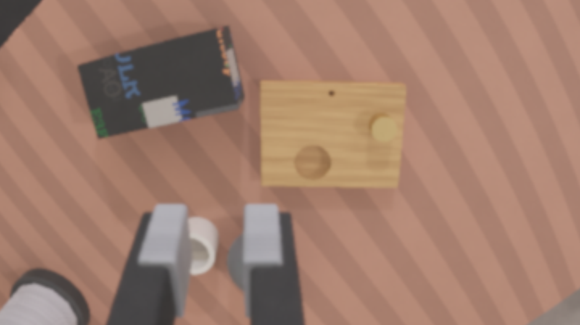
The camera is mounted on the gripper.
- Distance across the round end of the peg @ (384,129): 2cm
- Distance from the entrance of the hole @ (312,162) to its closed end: 1cm
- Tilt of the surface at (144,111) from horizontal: 0°
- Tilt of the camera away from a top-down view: 19°
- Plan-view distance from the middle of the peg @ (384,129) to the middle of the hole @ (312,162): 6cm
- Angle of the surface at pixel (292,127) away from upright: 90°
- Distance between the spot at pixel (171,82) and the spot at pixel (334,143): 13cm
